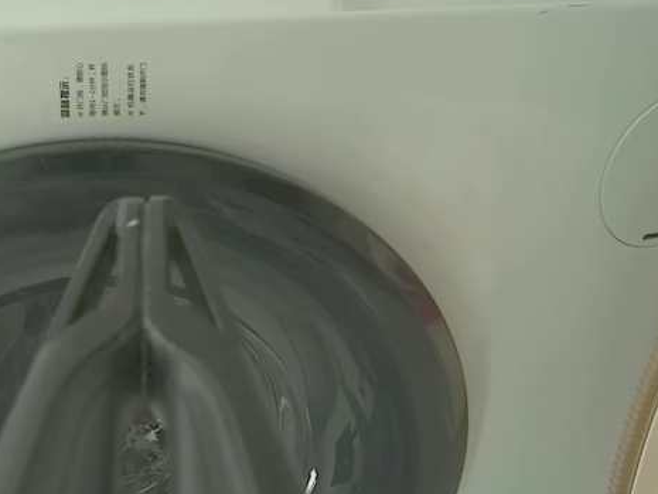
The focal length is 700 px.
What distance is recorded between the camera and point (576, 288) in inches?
20.74

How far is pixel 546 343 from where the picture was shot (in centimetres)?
53.9

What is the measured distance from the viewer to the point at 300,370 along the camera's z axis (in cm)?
44.2

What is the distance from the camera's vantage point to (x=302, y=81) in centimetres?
39.7

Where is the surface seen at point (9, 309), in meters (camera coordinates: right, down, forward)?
(-0.189, 0.038, 0.390)

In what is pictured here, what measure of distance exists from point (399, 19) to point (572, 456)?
37.6 cm

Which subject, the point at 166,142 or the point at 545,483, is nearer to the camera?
the point at 166,142

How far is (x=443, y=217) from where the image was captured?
0.47 meters

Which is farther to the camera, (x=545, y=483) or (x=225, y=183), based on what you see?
(x=545, y=483)

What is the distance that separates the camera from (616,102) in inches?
18.74

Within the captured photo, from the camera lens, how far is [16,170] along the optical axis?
34.9cm

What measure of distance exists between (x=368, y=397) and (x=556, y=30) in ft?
0.82

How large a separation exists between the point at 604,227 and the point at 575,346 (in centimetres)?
9.2

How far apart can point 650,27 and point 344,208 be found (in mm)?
216

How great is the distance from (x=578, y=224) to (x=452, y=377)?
0.13 meters

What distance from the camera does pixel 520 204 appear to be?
48.2 cm

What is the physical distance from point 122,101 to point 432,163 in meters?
0.19

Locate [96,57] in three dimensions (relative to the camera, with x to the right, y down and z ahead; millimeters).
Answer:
(-122, -102, 353)

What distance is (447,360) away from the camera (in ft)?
1.60

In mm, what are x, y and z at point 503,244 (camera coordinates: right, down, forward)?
(110, -3, 489)
